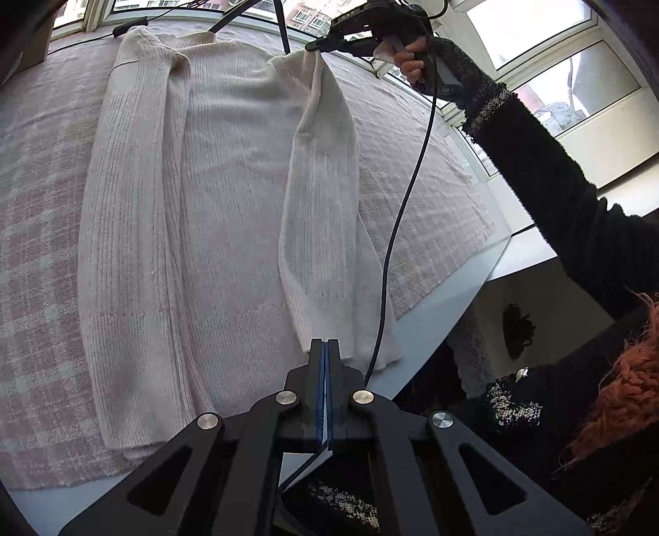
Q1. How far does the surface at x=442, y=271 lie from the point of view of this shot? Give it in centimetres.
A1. 35.7

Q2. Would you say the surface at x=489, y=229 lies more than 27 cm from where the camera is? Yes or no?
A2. yes

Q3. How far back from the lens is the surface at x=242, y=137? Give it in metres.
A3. 0.205

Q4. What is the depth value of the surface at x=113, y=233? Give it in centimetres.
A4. 10.3

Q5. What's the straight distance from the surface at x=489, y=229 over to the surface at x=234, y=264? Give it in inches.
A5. 30.8

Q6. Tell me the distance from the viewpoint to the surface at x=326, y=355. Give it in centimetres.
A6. 10.7

